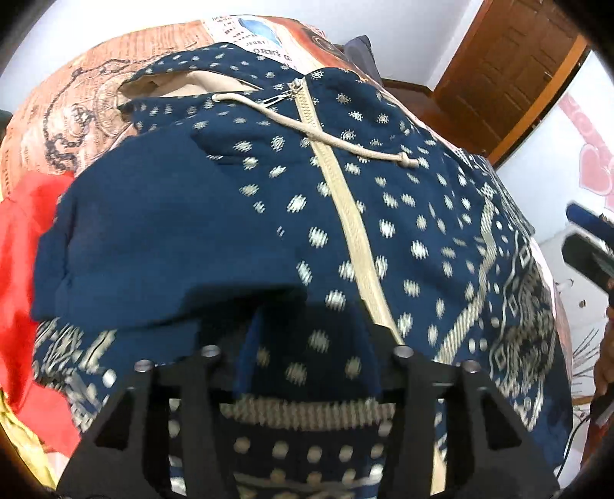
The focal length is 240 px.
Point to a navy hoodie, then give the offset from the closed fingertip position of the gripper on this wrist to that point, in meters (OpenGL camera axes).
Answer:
[384, 229], offset (0.049, 0.046, -0.015)

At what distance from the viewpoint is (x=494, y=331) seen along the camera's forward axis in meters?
0.14

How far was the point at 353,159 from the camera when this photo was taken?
0.534 feet

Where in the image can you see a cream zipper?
(345, 215)

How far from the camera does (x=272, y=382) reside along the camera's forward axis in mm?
109

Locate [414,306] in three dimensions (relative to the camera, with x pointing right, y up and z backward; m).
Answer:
(0.066, -0.037, -0.132)

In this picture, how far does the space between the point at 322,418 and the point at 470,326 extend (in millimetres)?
123

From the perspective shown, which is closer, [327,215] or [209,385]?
[209,385]

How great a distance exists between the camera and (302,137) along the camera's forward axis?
16.5cm

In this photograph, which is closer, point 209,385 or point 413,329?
point 209,385

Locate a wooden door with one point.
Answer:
(510,77)

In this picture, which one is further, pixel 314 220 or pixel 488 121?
pixel 488 121

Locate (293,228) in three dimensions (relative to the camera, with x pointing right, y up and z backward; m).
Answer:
(-0.008, 0.011, -0.135)

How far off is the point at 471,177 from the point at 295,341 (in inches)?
9.84

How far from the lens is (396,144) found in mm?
175

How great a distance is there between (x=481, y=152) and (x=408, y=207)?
1.81 meters

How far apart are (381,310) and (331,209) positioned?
0.07 metres

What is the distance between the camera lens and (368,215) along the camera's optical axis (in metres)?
0.15

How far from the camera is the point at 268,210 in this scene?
137 millimetres

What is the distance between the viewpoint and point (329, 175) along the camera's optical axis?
0.500 feet
